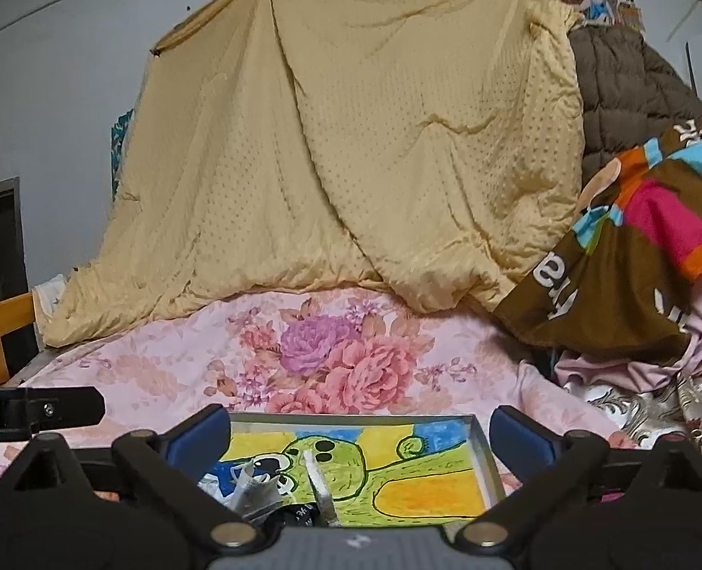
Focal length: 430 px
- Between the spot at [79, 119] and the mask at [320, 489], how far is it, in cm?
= 150.3
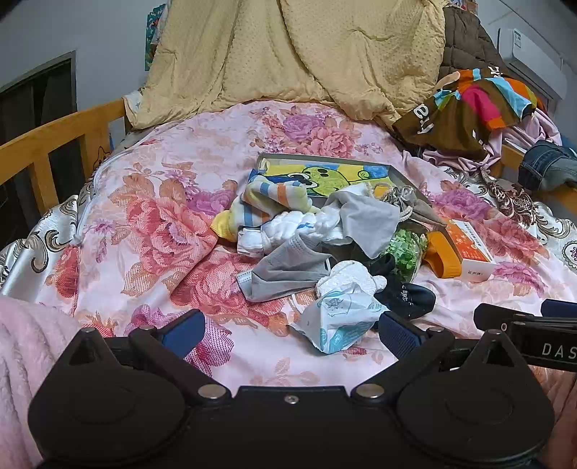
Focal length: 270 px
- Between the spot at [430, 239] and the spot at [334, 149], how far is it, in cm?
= 47.7
